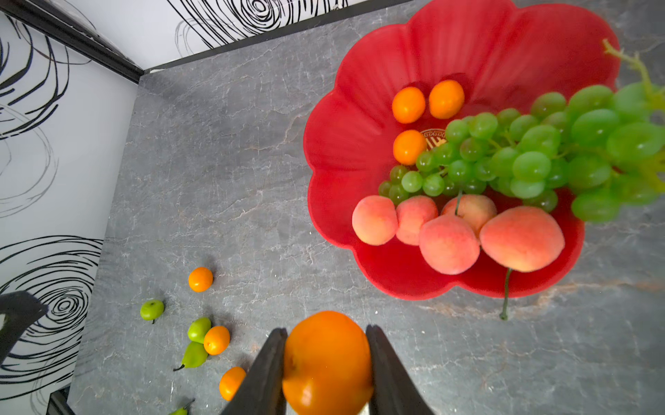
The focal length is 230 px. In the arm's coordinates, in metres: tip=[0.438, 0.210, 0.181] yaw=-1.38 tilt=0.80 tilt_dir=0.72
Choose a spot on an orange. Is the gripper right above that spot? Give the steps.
Orange: pixel (326, 381)
Spot straight below the gripper: (322, 339)
Gap right in the image ≈ 0.013 m
Gap up in the image ≈ -0.003 m
Image right, in the arm's axes = (cos(yaw), sin(yaw)) = (cos(-1.38), sin(-1.38)) = (0.190, -0.982)
Image up, in the arm's axes = (-sin(yaw), cos(yaw)) = (0.982, 0.190)
Move = gap right × image right + gap up × image up = 0.013 × (0.190, -0.982) + (-0.003) × (0.982, 0.190) = (0.000, -0.013) m
New position = tip + move = (0.438, 0.210) + (0.000, -0.013) = (0.438, 0.197) m
Length of the move = √(0.000² + (-0.013)²) = 0.013 m
Lined up (within 0.02 m)? 0.013 < 0.02, so yes
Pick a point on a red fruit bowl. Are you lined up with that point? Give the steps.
Red fruit bowl: pixel (516, 54)
Spot straight below the gripper: (322, 339)
Gap right in the image ≈ 0.117 m
Gap up in the image ≈ 0.187 m
Image right, in the arm's axes = (cos(yaw), sin(yaw)) = (cos(-1.38), sin(-1.38)) = (0.190, -0.982)
Image up, in the arm's axes = (-sin(yaw), cos(yaw)) = (0.982, 0.190)
Move = gap right × image right + gap up × image up = 0.117 × (0.190, -0.982) + 0.187 × (0.982, 0.190) = (0.206, -0.079) m
New position = tip + move = (0.438, 0.210) + (0.206, -0.079) = (0.644, 0.131) m
Length of the move = √(0.206² + (-0.079)²) = 0.221 m
Lined up (within 0.02 m)? 0.221 ≥ 0.02, so no
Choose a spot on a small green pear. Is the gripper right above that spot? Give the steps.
Small green pear: pixel (199, 327)
Spot straight below the gripper: (322, 339)
Gap right in the image ≈ -0.272 m
Gap up in the image ≈ -0.058 m (as if seen from straight overhead; perspective puts the point's pixel above the landing spot)
Image right, in the arm's axes = (cos(yaw), sin(yaw)) = (cos(-1.38), sin(-1.38)) = (0.190, -0.982)
Image up, in the arm's axes = (-sin(yaw), cos(yaw)) = (0.982, 0.190)
Move = gap right × image right + gap up × image up = -0.272 × (0.190, -0.982) + (-0.058) × (0.982, 0.190) = (-0.109, 0.256) m
New position = tip + move = (0.438, 0.210) + (-0.109, 0.256) = (0.329, 0.466) m
Length of the move = √((-0.109)² + 0.256²) = 0.278 m
Lined up (within 0.02 m)? 0.278 ≥ 0.02, so no
